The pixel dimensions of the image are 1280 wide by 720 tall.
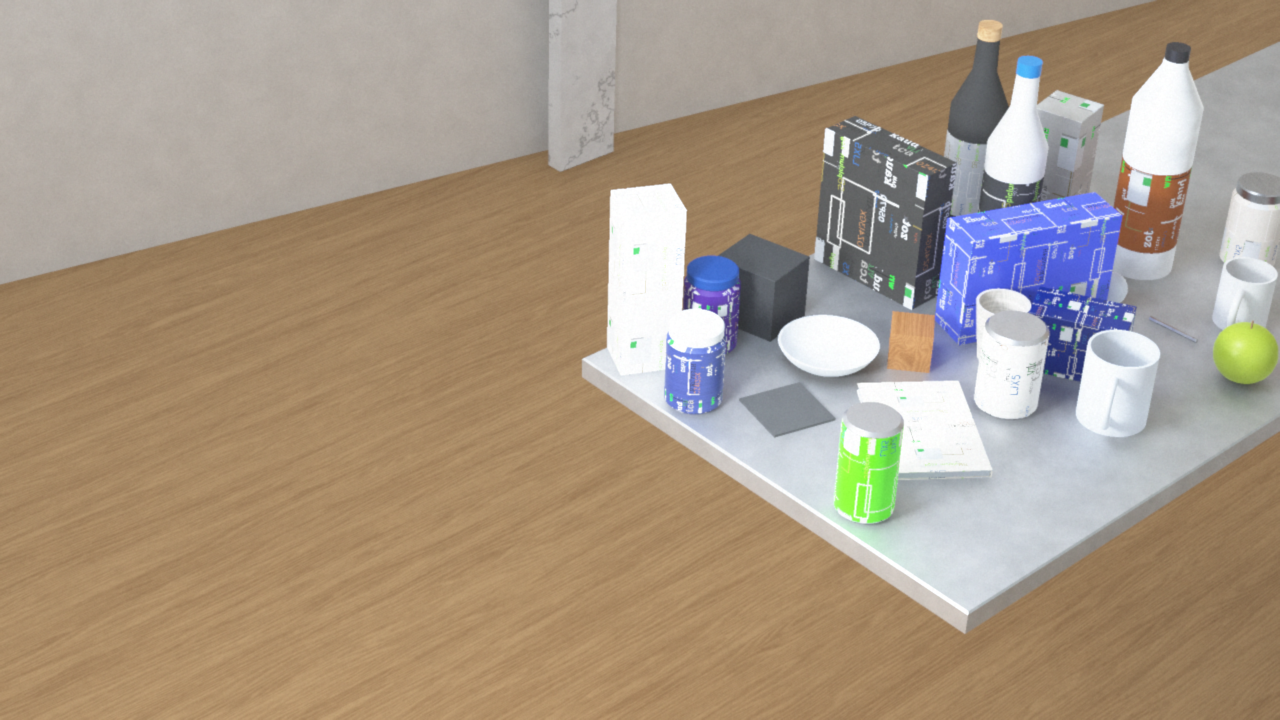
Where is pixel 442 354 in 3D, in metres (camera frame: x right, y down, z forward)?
(-0.397, -0.011, 4.091)

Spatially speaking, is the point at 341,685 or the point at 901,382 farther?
the point at 341,685

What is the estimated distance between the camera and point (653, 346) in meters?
2.42

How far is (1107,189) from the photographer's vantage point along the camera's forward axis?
2.86 meters

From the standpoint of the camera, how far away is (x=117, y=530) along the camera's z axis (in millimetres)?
3592

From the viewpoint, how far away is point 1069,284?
2.53m

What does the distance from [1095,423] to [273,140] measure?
252.6 cm

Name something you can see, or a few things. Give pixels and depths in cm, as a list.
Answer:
- bottle (1157, 167): 256.7 cm
- jar (1253, 219): 263.1 cm

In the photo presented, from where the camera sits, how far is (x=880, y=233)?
8.427 feet

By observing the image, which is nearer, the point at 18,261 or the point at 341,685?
the point at 341,685

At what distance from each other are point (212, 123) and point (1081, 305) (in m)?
2.42

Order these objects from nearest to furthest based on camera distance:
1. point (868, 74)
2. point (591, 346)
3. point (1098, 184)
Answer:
point (1098, 184), point (591, 346), point (868, 74)

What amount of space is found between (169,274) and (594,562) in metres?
1.31

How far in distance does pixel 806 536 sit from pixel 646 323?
1312mm

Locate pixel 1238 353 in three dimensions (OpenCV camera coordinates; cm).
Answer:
(71.1, -0.8, 241.9)

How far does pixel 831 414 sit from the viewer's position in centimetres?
237.5

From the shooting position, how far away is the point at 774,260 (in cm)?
250.0

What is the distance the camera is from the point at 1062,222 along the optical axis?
8.128ft
